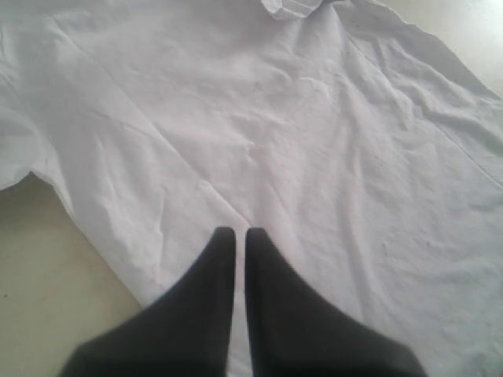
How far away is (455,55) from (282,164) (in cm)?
28.4

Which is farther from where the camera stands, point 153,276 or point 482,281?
point 482,281

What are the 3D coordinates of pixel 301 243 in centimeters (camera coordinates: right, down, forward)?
(4.7, 6.6, 35.4)

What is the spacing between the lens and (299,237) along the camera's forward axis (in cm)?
35.6

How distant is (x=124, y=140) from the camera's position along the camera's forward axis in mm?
343

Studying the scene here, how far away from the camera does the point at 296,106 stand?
408mm

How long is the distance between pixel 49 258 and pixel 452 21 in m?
0.54

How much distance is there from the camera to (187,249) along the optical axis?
32.7 centimetres

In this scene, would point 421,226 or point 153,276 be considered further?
point 421,226

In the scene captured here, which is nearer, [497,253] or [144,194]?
[144,194]

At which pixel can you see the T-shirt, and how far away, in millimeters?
(298, 142), 393 millimeters

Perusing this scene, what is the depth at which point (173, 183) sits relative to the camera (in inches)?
13.58

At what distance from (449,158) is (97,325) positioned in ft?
1.25

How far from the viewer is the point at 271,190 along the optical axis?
36.5 centimetres

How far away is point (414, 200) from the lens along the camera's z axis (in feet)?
1.31

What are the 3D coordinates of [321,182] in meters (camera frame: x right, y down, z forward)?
(0.072, 0.012, 0.383)

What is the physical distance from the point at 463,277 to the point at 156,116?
33.1 cm

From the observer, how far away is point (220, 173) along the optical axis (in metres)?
0.36
